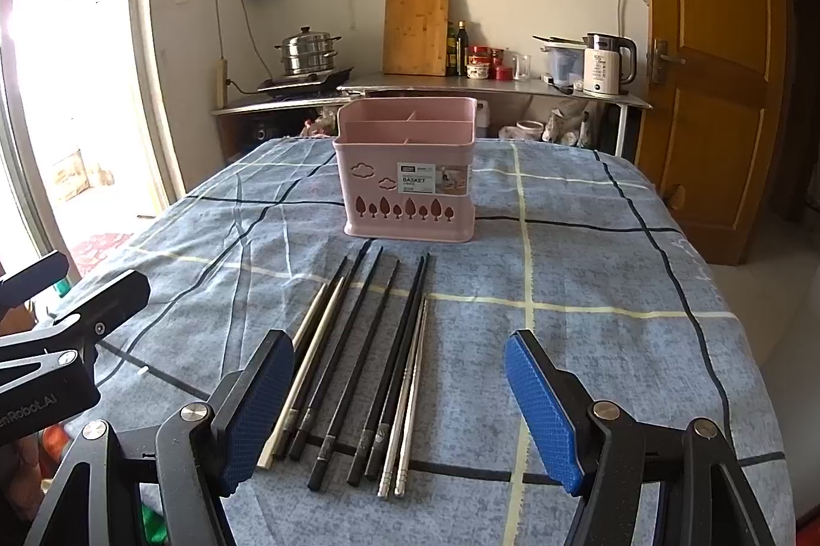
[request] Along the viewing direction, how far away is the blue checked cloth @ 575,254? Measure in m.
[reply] The blue checked cloth @ 575,254 sits about 0.359 m away.
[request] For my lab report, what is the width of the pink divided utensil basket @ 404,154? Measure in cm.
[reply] My estimate is 13.7 cm.
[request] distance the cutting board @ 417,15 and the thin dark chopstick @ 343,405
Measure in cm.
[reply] Just about 172.7 cm.
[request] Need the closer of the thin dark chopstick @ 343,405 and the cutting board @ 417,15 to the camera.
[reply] the thin dark chopstick
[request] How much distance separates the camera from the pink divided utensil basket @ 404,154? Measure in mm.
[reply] Roughly 365 mm from the viewpoint.
